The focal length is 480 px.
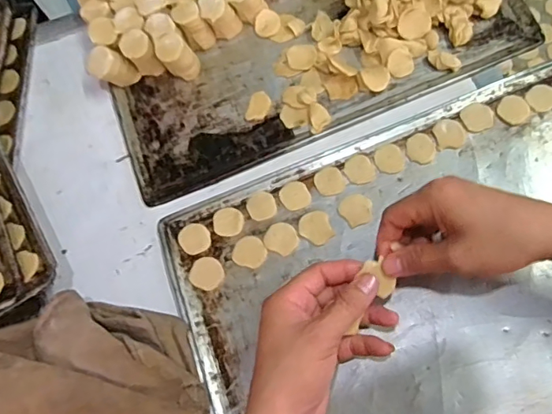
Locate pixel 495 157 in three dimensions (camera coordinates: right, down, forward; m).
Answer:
(0.215, -0.048, 0.439)

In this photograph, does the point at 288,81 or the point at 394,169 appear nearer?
the point at 394,169

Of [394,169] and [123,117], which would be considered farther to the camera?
[123,117]

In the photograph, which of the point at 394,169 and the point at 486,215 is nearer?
the point at 486,215

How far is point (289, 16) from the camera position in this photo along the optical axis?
566 millimetres

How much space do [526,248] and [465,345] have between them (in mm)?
125

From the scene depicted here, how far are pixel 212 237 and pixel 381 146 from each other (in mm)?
189

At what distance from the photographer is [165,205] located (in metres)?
0.516

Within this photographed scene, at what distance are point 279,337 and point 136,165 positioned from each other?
0.285 meters

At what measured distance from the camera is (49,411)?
1.404ft

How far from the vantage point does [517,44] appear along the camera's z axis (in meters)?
0.484

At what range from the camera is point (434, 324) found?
1.297 ft

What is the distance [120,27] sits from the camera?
1.852ft

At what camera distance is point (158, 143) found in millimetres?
544

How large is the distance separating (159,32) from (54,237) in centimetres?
23.9

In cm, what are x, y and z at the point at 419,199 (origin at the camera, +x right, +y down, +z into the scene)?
(10.7, -0.5, 33.9)

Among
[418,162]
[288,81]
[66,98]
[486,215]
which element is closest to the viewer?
[486,215]

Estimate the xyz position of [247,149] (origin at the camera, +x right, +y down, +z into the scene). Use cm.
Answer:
(-2.5, -5.8, 51.9)

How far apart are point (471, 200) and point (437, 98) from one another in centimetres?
20.3

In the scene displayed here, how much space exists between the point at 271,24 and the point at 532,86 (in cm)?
29.4

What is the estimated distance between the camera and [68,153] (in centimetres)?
57.2

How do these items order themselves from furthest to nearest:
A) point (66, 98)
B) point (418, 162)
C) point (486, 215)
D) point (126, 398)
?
point (66, 98), point (418, 162), point (126, 398), point (486, 215)

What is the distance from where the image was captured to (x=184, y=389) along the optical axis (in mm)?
414
